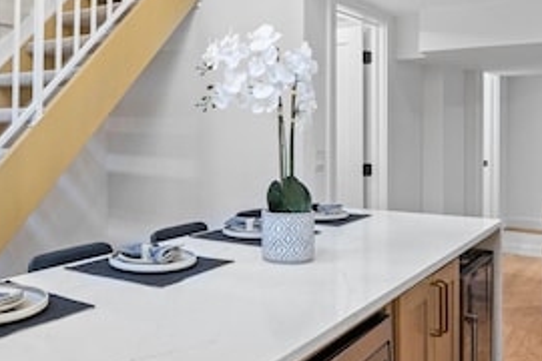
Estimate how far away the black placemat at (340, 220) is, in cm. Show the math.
Endpoints: (314, 222), (371, 215)
Physical size ≈ 24.7 cm
Apparent size = √((371 − 314)² + (222 − 215)²) = 57 px
Focal length ≈ 620 px
Distance from the camera = focal length × physical size ÷ apparent size = 620 × 24.7 ÷ 57 = 268.7 cm
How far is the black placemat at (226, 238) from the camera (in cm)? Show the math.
Endpoints: (191, 235), (261, 244)
Physical size ≈ 26.3 cm
Apparent size = √((261 − 191)² + (244 − 235)²) = 71 px
Distance from the camera = focal length × physical size ÷ apparent size = 620 × 26.3 ÷ 71 = 229.7 cm
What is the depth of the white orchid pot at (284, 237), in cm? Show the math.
Endpoints: (260, 237), (314, 237)
Physical size ≈ 16.2 cm
Apparent size = 314 − 260 = 54 px
Distance from the camera = focal length × physical size ÷ apparent size = 620 × 16.2 ÷ 54 = 186.0 cm
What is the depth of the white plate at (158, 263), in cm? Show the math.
Endpoints: (109, 264), (197, 258)
Physical size ≈ 25.6 cm
Apparent size = √((197 − 109)² + (264 − 258)²) = 88 px
Distance from the camera = focal length × physical size ÷ apparent size = 620 × 25.6 ÷ 88 = 180.4 cm
